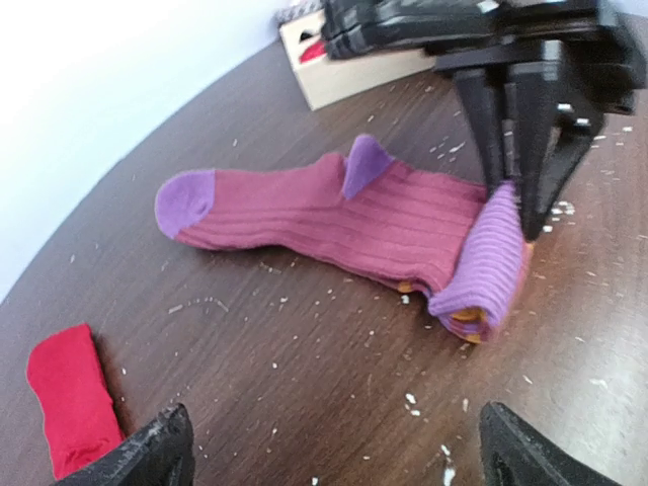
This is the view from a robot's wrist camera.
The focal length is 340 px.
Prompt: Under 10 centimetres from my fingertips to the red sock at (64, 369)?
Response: no

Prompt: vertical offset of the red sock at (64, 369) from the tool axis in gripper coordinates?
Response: down by 8.1 centimetres

